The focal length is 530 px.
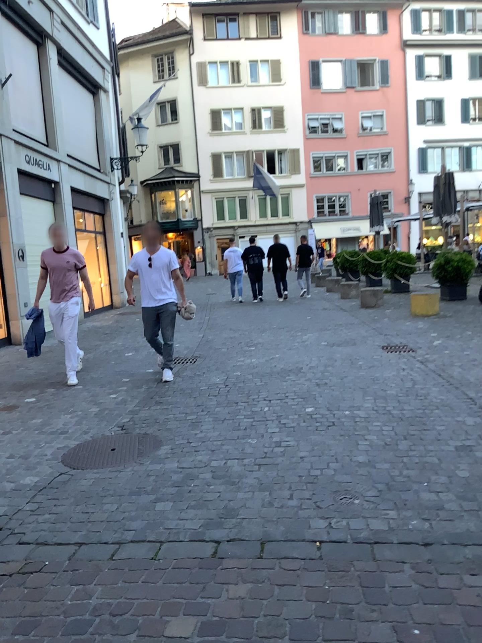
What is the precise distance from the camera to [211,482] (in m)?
3.12

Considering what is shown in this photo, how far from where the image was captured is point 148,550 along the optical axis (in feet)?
7.99

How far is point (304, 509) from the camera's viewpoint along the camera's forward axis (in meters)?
2.69

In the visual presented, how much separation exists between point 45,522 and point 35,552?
0.98 feet

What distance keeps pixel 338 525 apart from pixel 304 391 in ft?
7.93

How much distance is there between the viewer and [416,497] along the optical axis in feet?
8.96

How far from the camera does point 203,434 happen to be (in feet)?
13.2

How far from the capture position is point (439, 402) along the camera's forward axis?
4.35 meters

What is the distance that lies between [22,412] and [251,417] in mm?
2150

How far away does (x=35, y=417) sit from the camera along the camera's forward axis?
15.5 ft

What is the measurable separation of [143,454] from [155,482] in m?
0.53

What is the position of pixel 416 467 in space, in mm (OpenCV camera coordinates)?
(1024, 885, 3098)

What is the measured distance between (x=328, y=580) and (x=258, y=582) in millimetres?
275

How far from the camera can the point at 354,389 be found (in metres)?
4.86

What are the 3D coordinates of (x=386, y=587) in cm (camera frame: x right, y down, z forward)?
(55, 103, 202)

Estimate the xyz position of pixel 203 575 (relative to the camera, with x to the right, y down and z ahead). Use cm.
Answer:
(-15, 107, 219)

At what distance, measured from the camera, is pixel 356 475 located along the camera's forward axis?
10.0 feet
